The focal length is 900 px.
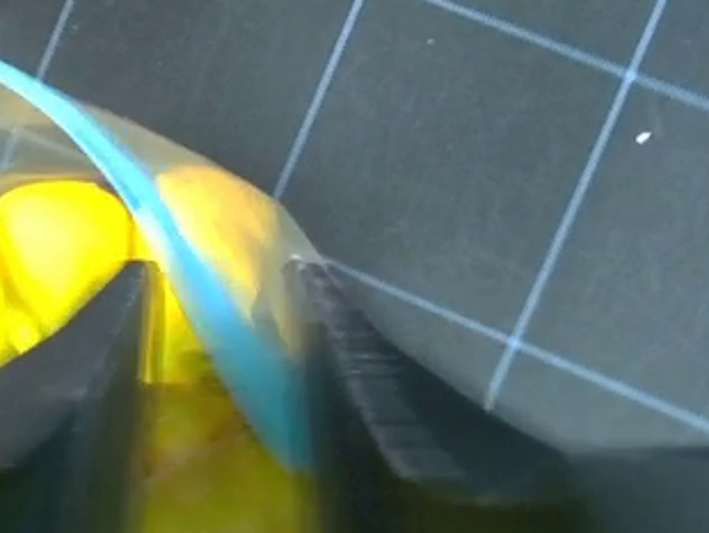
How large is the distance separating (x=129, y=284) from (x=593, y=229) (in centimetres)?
25.4

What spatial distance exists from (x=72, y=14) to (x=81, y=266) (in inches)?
8.44

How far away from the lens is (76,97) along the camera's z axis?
346 mm

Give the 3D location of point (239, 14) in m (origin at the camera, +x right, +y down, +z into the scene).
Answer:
(-0.045, -0.099, 0.342)

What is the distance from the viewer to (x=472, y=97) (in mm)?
343

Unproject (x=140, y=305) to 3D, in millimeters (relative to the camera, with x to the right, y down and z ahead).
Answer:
(-28, 5, 116)

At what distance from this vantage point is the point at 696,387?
351 mm

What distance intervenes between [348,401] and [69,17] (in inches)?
11.85

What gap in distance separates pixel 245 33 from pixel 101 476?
0.28 metres

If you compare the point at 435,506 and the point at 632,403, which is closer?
the point at 435,506

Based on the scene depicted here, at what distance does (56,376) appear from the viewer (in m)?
0.09

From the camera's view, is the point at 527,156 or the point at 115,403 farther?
the point at 527,156

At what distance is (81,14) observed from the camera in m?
0.34

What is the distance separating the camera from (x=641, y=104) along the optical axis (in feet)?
1.12

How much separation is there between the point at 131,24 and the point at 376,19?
9.7cm

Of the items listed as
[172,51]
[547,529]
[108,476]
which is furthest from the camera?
[172,51]

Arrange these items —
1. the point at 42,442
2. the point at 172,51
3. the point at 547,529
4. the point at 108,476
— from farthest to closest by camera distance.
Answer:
the point at 172,51
the point at 108,476
the point at 42,442
the point at 547,529

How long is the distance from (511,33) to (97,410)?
0.29 metres

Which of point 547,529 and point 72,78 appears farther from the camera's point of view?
point 72,78

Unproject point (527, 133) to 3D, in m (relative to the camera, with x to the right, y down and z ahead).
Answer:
(0.064, -0.050, 0.344)

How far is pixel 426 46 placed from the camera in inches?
13.46

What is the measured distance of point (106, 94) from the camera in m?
0.35

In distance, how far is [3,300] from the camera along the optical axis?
16.5cm
